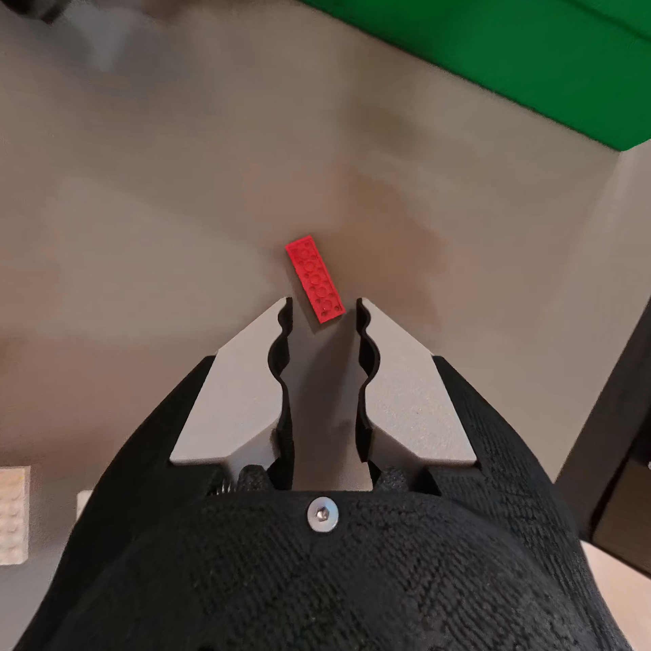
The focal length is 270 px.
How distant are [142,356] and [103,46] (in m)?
0.18

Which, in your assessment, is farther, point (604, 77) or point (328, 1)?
point (328, 1)

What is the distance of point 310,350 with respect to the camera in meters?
0.16

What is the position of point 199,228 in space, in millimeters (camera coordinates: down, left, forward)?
(-56, 72, 156)

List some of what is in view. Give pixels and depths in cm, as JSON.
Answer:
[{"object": "table", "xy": [141, 211], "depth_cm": 15.4}, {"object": "loose red plate", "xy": [314, 279], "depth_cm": 15.4}]

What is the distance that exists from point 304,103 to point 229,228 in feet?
0.28

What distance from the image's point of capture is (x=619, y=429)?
0.16 metres

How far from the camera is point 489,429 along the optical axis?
70mm

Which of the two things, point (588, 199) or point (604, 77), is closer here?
point (604, 77)

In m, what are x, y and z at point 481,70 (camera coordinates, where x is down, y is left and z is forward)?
(-0.146, -0.089, 0.157)

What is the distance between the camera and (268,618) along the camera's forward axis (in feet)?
0.13

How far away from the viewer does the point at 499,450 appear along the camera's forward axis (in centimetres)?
6.5

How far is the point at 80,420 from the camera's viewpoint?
0.15 metres

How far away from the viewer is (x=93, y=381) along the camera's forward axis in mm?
149

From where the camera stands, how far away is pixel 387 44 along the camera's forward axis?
0.543 feet

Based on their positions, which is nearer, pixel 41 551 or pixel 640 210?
pixel 41 551

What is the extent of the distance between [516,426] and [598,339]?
0.07m

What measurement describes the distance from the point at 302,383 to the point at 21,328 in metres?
0.16
